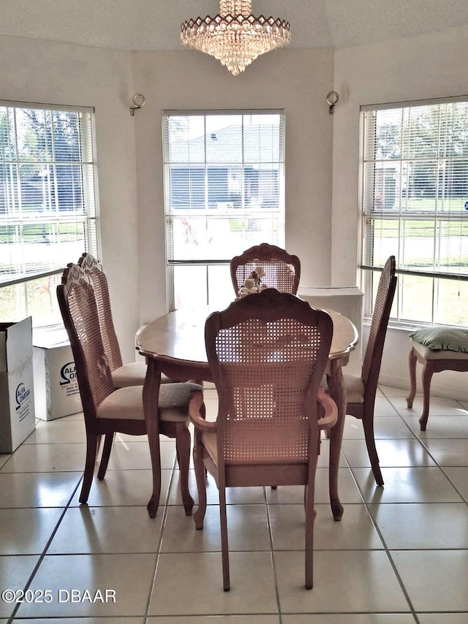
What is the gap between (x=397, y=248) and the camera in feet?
16.5

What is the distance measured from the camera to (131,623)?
237 cm

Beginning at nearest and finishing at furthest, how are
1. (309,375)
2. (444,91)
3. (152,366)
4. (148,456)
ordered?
(309,375)
(152,366)
(148,456)
(444,91)

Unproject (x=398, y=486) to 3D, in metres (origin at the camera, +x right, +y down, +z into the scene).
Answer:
(0.82, 0.87, 3.41)

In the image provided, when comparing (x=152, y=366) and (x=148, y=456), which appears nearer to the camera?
(x=152, y=366)

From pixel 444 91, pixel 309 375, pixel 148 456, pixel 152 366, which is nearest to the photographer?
pixel 309 375

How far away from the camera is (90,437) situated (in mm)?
3264

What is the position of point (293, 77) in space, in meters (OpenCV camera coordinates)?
(0.43, -1.71, 4.99)

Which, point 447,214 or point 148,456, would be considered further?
point 447,214

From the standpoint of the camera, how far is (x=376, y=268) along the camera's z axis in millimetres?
5098

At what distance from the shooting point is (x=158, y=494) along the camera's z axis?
3.14 m

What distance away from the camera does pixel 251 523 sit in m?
3.06

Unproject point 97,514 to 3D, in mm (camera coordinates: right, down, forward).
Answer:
(-630, 934, 3164)

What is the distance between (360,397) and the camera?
3367 millimetres

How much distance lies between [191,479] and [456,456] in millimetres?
1474

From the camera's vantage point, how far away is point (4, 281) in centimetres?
441

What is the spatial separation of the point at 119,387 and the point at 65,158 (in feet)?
6.55

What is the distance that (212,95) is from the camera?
16.4 feet

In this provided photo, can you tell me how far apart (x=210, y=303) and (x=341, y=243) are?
111 centimetres

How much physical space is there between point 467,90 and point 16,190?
305 centimetres

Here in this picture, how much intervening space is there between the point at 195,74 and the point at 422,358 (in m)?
2.59

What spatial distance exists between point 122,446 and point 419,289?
2.40 meters

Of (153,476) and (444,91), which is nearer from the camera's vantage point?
(153,476)
